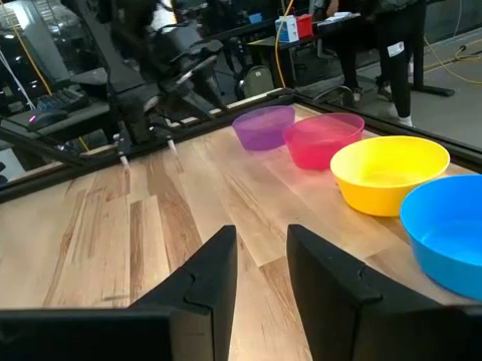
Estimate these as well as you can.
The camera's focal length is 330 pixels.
**Operator question: is the small round blue plastic bowl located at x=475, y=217 on the right of the gripper? Reply YES or NO.**
YES

**If the end effector travels 70 mm straight along where it's pointed, does it stop short of the small round blue plastic bowl? Reply YES or NO.**
YES

